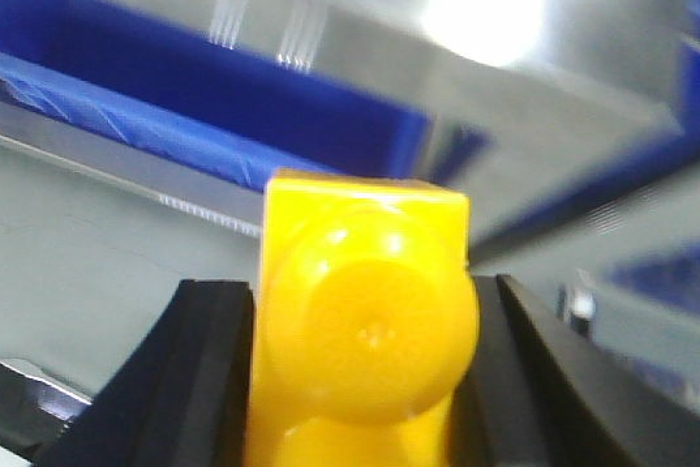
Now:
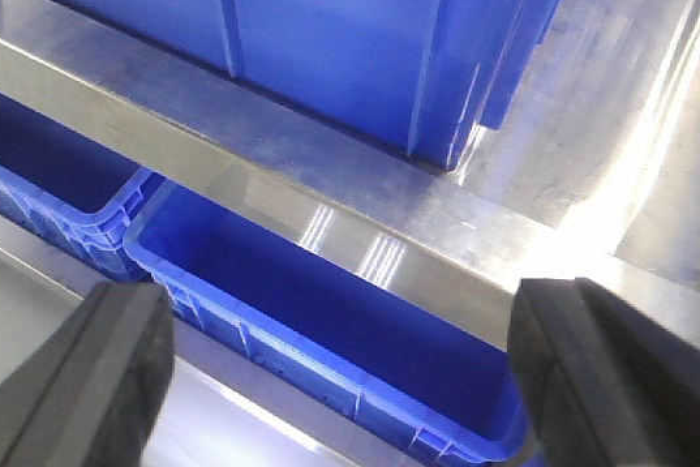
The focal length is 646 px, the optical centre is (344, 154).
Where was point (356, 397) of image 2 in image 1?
[239, 165]
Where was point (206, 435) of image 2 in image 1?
[116, 225]
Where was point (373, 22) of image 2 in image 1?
out of view
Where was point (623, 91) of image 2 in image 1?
out of view
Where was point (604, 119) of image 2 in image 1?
out of view
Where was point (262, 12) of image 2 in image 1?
out of view
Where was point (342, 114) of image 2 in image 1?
out of view
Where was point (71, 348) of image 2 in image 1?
on the gripper
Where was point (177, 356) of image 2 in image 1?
[50, 155]
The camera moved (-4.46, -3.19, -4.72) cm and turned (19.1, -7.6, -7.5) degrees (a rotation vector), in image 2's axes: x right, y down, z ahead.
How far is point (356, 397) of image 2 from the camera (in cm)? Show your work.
In image 1: (239, 165)
Lens distortion: small
Corrected for the turn = (239, 165) rotated by (-19.1, 7.6, 7.5) degrees = (307, 379)
Parallax in x = 307 - 356 = -49 px
Pixels from centre = 307 - 344 = -37 px
Depth = (focal length * move right - pixels from centre * move ahead) / parallax = (646 * (-4.46) - (-37) * (-4.72)) / (-49) = (-2881.16 - 174.64) / (-49) = -3055.8 / (-49) = 62.4 cm
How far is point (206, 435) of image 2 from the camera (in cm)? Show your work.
In image 1: (116, 225)
Lens distortion: small
Corrected for the turn = (116, 225) rotated by (-19.1, 7.6, 7.5) degrees = (171, 424)
Parallax in x = 171 - 206 = -35 px
Pixels from centre = 171 - 344 = -173 px
Depth = (focal length * move right - pixels from centre * move ahead) / parallax = (646 * (-4.46) - (-173) * (-4.72)) / (-35) = (-2881.16 - 816.56) / (-35) = -3697.72 / (-35) = 105.6 cm
